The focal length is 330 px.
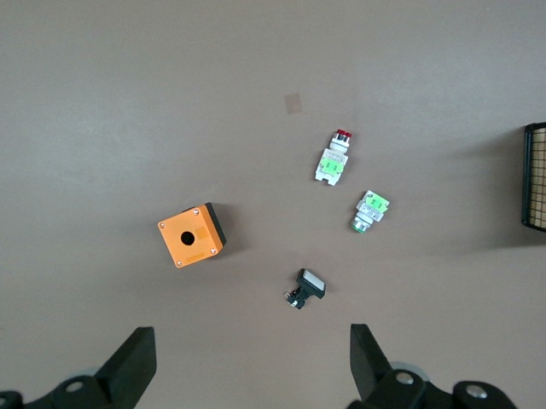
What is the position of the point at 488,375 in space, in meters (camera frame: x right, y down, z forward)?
(0.368, 0.290, 0.567)

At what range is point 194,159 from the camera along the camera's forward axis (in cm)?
54.3

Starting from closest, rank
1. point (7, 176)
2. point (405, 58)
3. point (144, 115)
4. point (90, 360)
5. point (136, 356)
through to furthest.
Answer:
point (136, 356)
point (405, 58)
point (144, 115)
point (7, 176)
point (90, 360)

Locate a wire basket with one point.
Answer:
(535, 175)

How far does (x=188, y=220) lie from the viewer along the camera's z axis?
1.621 feet

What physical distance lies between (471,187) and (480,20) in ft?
0.806

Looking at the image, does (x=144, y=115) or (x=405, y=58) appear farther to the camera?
(x=144, y=115)

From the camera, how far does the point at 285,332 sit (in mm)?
581

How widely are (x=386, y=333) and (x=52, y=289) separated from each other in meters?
0.604

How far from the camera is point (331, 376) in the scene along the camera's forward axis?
58.9cm

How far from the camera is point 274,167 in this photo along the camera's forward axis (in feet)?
1.756

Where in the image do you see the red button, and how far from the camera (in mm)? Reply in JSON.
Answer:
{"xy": [333, 158], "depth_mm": 500}

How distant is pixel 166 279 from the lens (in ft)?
1.905

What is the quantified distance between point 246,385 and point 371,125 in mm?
507

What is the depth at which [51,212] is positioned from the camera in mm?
575

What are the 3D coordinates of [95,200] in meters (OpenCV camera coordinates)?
(-0.310, -0.013, 0.566)

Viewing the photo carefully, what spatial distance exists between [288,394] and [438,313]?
0.993 feet

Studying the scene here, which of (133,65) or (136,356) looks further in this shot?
(133,65)

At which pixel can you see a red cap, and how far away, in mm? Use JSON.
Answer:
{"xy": [342, 137], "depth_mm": 499}

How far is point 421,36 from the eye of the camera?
0.489 metres
